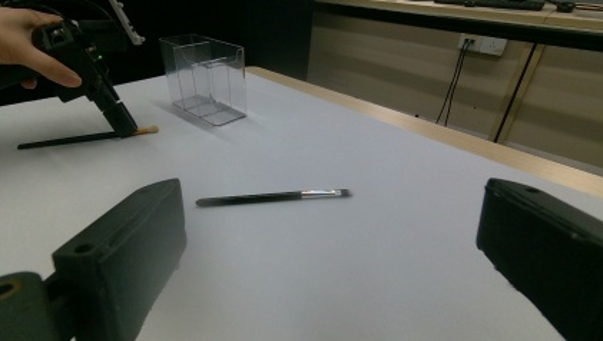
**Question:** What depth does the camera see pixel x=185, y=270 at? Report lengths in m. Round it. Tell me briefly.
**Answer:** About 0.24m.

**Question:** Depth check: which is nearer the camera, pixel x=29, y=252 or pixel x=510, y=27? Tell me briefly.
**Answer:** Pixel x=29, y=252 is closest.

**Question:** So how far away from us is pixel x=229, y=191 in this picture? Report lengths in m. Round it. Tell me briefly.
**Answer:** Roughly 0.32m.

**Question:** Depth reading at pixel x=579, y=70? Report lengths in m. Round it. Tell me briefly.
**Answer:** Close to 1.14m.

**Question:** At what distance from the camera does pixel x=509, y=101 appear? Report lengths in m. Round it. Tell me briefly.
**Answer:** Roughly 1.30m from the viewpoint.

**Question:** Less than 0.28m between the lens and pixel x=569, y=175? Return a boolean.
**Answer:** False

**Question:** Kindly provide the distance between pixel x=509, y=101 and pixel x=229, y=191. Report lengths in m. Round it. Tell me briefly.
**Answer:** That's roughly 1.40m.

